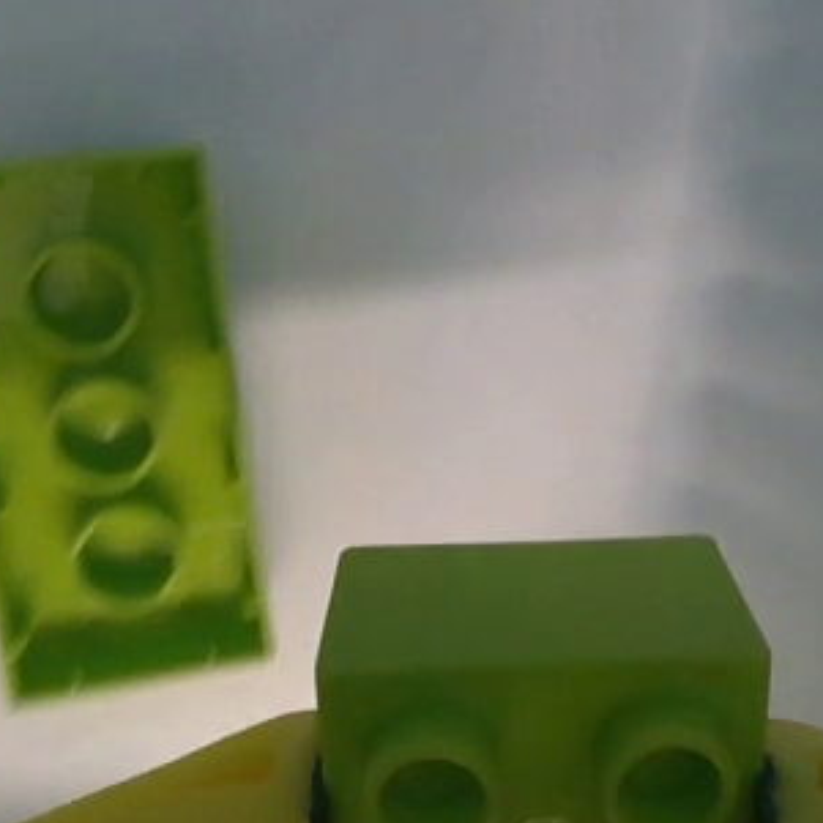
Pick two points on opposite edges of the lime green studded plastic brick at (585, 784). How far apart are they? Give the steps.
True size ≈ 2.9 cm
Endpoints: (329, 793), (753, 779)
Apparent size = sqrt((753 - 329)^2 + (793 - 779)^2) = 424 px
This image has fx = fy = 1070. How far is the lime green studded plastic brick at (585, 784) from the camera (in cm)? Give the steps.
Distance = focal length * true size / apparent size = 1070 * 2.9 / 424 = 7.3 cm
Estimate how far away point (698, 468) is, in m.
0.160
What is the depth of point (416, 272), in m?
0.141
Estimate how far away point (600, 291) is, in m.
0.148
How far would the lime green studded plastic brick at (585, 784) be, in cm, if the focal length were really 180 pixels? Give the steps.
Distance = focal length * true size / apparent size = 180 * 2.9 / 424 = 1.2 cm
